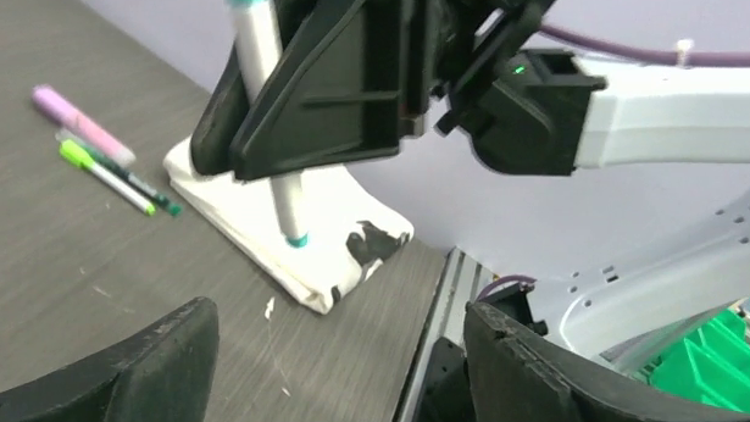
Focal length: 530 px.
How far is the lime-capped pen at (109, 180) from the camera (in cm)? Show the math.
Real span ≈ 10.9 cm
Opposite edges: (61, 144), (153, 213)
Span in pixels = √((153 - 61)² + (213 - 144)²) = 115 px
Distance = focal length × real span / span in pixels = 530 × 10.9 / 115 = 50.2 cm
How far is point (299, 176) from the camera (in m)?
0.190
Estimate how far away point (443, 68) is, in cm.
28.0
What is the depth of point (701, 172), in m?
0.624
